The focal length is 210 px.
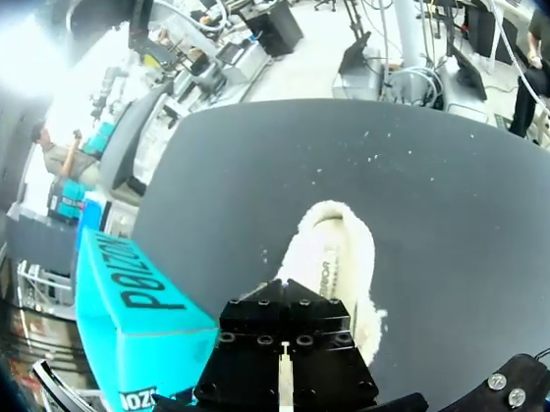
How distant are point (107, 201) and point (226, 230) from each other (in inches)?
41.14

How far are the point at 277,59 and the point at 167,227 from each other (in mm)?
2114

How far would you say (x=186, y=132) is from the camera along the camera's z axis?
19.54 inches

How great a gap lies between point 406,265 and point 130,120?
1.717m

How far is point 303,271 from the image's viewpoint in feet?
0.586

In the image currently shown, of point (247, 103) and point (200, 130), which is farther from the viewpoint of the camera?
point (200, 130)

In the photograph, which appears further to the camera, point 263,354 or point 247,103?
point 247,103

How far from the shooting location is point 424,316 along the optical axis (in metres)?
0.147

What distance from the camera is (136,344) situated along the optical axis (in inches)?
5.80

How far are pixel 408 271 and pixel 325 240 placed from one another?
0.095 metres

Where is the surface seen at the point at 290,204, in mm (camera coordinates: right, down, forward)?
(20, -2, 268)

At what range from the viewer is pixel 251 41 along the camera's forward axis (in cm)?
158.0

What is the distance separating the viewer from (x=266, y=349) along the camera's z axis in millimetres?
61

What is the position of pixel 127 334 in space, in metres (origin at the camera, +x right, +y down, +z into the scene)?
(-0.155, 0.131, 0.143)

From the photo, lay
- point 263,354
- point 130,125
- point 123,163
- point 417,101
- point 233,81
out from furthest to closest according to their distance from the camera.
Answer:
point 233,81 > point 130,125 > point 123,163 > point 417,101 > point 263,354

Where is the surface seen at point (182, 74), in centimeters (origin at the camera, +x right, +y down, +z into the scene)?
(-138.1, -193.2, 237.4)

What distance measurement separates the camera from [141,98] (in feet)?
4.112

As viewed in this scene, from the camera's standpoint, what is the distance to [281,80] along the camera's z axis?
1594 millimetres

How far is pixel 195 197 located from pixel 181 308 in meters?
0.202

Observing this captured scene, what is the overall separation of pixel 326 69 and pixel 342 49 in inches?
13.52

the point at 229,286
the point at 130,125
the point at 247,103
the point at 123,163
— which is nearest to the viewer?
the point at 229,286

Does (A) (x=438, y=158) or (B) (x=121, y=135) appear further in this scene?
(B) (x=121, y=135)

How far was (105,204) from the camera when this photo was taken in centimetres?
88.2
